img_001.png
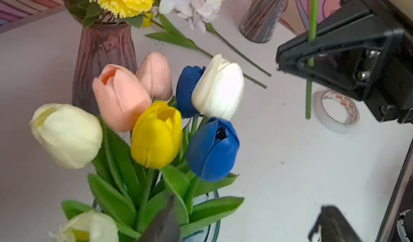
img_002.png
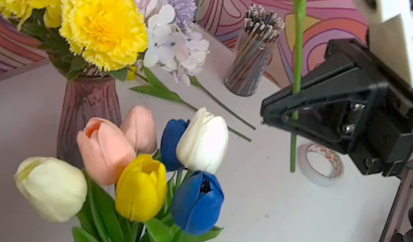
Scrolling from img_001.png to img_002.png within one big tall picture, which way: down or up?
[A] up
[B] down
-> A
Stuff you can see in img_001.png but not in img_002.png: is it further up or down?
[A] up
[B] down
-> B
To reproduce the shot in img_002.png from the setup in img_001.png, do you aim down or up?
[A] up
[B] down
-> A
